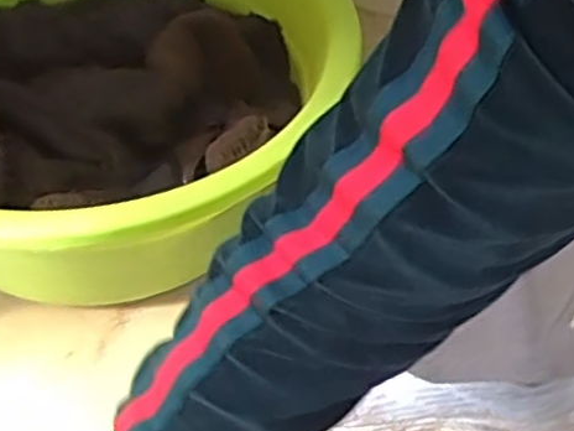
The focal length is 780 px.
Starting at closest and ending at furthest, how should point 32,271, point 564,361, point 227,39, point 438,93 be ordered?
1. point 438,93
2. point 564,361
3. point 32,271
4. point 227,39

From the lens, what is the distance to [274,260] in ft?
1.098

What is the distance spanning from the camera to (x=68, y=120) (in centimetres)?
67.4

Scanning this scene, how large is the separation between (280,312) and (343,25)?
0.425 m

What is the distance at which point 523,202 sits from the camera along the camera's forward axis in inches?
10.51

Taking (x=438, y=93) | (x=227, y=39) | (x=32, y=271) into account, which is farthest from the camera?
(x=227, y=39)

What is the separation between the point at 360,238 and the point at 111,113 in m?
0.432

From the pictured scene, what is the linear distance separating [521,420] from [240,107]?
1.123 feet

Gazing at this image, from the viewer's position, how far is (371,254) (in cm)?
30.6

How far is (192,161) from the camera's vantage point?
0.644 m

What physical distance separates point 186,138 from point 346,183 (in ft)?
1.314

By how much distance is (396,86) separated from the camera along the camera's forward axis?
0.276 m

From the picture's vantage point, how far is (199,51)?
713 millimetres

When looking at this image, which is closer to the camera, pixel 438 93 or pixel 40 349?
pixel 438 93

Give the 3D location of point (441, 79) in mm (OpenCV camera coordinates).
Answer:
(49, -43, 259)

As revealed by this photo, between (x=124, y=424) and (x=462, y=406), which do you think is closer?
(x=124, y=424)

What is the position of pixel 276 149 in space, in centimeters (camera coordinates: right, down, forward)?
(-0.8, -4.8, 57.9)

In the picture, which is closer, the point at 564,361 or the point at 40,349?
the point at 564,361

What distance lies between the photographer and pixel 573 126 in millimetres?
243

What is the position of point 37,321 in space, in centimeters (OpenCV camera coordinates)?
(-22.0, 9.3, 67.9)

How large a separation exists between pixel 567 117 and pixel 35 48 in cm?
62.6

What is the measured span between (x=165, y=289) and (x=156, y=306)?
19 mm

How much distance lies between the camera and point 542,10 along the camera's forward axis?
0.228 meters
